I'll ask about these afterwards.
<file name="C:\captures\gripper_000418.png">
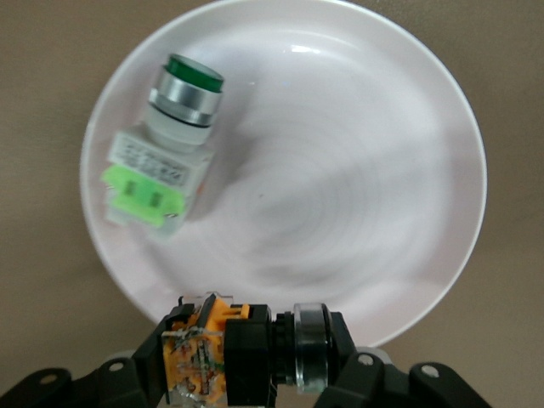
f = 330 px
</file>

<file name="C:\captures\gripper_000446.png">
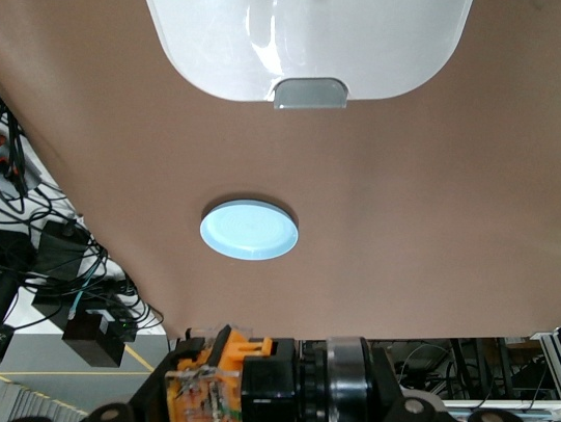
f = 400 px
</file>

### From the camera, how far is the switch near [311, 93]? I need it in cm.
Roughly 35.1 cm.

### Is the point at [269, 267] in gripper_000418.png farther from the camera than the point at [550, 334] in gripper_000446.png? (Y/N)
N.

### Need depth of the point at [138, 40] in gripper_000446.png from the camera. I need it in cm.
Roughly 49.1 cm.

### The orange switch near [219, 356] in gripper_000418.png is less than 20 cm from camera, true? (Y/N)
Y.

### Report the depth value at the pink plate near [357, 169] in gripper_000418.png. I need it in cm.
Roughly 15.8 cm.

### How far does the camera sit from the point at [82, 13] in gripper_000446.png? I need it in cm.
Roughly 46.6 cm.

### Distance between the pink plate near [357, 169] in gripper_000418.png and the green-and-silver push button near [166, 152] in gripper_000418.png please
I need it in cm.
Roughly 8.8 cm.

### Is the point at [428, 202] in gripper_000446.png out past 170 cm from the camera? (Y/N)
N.

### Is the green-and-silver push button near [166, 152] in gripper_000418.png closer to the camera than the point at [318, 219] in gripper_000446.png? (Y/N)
Y.

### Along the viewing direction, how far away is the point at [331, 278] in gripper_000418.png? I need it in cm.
Roughly 18.3 cm.

